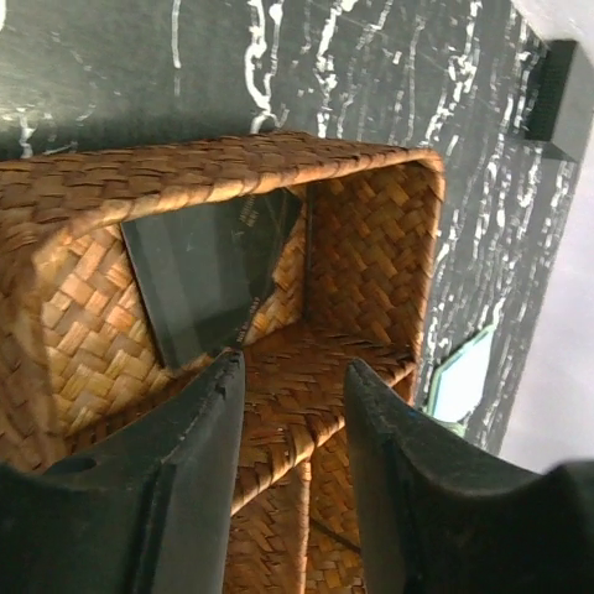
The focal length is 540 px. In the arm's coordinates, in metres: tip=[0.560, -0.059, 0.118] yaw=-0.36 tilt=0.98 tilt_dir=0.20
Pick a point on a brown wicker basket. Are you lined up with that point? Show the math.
Brown wicker basket: at (34, 340)
Where the gripper would land, going straight down: (96, 284)
Error right in the image ~ -0.058 m
Error up in the image ~ 0.024 m (measured in the arm's xy plane; from this camera angle, the point appears below the landing spot)
Image right, in the arm's axes = (cos(yaw), sin(yaw)) = (cos(-0.36), sin(-0.36)) = (0.936, -0.352)
Image up, in the arm's axes = (-sin(yaw), cos(yaw)) = (0.352, 0.936)
Move = error right * image right + error up * image up = -0.058 * (0.936, -0.352) + 0.024 * (0.352, 0.936) = (-0.046, 0.043) m
Target = tip + move = (0.560, -0.059) + (-0.046, 0.043) = (0.514, -0.016) m
Length of the move = sqrt((-0.046)**2 + 0.043**2) = 0.063 m
Lined up (within 0.02 m)? 0.063 >= 0.02, so no
